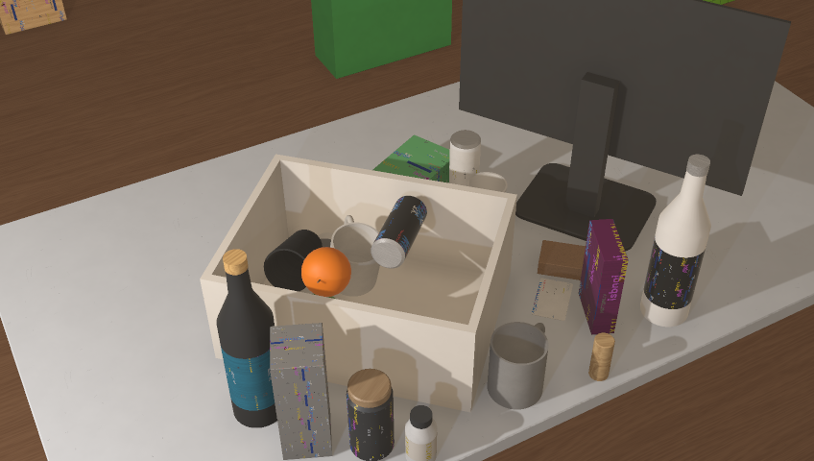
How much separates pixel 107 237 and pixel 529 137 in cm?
80.8

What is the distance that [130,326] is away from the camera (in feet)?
5.22

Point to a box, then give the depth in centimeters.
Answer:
[602, 276], 148.6 centimeters

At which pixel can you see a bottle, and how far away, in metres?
(246,345), 1.325 metres

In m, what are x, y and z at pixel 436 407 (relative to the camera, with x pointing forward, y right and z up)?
(1.469, 0.043, -0.258)

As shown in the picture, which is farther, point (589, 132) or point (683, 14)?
point (589, 132)

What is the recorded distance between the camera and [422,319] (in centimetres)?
136.8

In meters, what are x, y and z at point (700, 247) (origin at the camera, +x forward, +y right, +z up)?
(1.478, 0.431, -0.025)

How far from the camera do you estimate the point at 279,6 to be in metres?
4.06

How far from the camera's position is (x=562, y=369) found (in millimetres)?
1521

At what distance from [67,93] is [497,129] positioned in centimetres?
215.9

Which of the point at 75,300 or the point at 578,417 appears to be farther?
the point at 578,417

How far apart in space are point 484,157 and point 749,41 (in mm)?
588

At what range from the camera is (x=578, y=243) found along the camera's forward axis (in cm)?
173.0

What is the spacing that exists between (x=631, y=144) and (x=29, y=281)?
1022 millimetres

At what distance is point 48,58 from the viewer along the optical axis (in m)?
3.78

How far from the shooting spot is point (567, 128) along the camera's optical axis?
1.71m

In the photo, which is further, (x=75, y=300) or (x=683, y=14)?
(x=75, y=300)

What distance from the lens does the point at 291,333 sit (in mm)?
1317
